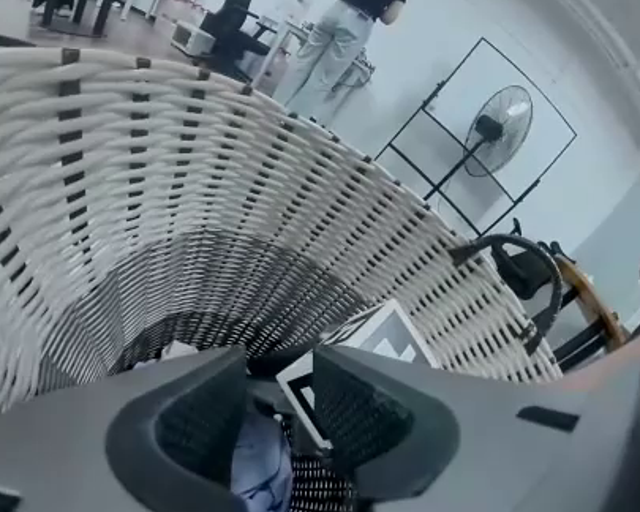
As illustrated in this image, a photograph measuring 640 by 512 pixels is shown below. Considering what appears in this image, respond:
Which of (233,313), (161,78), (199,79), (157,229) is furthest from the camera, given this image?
(233,313)

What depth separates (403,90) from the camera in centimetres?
205.2

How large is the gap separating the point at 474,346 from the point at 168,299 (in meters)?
0.344

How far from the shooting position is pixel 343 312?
312mm

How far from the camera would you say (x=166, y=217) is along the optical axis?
0.157 m

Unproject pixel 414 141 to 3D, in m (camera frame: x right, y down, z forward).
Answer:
(1.001, -1.152, 2.252)

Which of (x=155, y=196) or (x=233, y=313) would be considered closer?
(x=155, y=196)

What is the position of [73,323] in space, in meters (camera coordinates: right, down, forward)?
(-0.152, 0.047, 0.102)

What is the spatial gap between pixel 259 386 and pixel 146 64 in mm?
258

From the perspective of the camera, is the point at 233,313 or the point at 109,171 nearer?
the point at 109,171

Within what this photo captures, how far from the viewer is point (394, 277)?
0.278 m

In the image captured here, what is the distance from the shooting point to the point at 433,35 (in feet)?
5.647

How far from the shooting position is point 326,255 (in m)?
0.277

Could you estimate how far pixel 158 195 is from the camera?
13.4 centimetres

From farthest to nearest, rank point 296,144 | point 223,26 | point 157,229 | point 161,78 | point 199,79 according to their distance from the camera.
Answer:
point 223,26 → point 296,144 → point 157,229 → point 199,79 → point 161,78

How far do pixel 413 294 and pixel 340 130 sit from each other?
99.81 inches

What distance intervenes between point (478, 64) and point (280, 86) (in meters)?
1.729

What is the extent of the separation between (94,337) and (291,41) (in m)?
2.851

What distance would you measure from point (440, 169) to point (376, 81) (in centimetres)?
111.4

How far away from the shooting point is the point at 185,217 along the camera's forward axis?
7.03 inches

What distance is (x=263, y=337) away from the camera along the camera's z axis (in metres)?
0.349

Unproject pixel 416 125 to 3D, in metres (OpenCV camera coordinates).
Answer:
(1.009, -1.291, 2.172)

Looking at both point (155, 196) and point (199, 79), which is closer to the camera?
point (199, 79)
